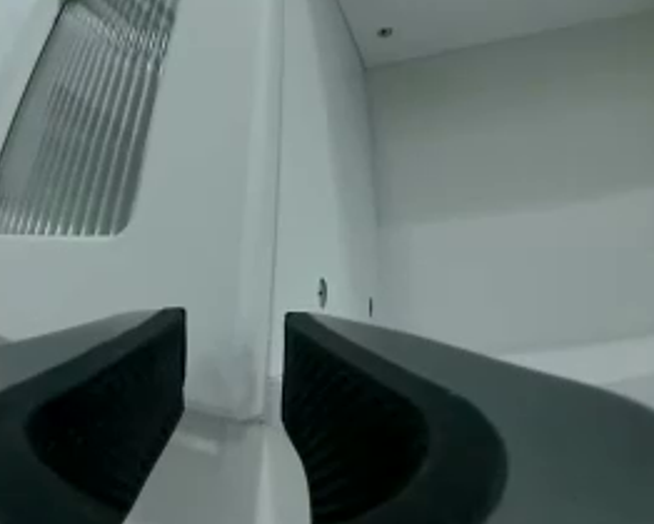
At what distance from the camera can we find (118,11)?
0.648 feet

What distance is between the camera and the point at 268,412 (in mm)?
129

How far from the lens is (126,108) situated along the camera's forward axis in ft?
0.560

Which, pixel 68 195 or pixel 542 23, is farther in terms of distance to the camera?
pixel 542 23

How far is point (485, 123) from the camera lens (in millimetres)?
357

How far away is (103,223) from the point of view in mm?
159

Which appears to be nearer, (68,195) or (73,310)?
(73,310)

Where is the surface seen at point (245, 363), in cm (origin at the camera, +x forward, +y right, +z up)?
(12.3, -2.5, -3.3)

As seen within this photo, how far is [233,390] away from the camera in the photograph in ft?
0.400

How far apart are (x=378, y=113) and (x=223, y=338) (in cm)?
34.1

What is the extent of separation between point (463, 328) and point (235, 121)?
0.917 feet

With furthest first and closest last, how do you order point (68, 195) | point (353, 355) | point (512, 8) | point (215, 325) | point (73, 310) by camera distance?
point (512, 8) > point (68, 195) > point (73, 310) > point (215, 325) > point (353, 355)

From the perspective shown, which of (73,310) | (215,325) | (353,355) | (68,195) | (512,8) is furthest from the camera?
(512,8)

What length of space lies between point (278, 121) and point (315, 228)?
5.8cm

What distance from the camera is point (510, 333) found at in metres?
0.329

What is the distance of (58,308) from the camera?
14.8 cm

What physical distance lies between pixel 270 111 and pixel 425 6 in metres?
0.273

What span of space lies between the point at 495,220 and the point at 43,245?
0.349 metres

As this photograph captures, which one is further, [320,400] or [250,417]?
[250,417]

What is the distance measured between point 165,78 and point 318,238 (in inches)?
4.28

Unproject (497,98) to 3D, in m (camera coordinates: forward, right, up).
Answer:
(0.355, 0.181, 0.154)

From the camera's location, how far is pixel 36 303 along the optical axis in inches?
6.06

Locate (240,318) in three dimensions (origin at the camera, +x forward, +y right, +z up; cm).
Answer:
(12.4, -2.7, -1.9)
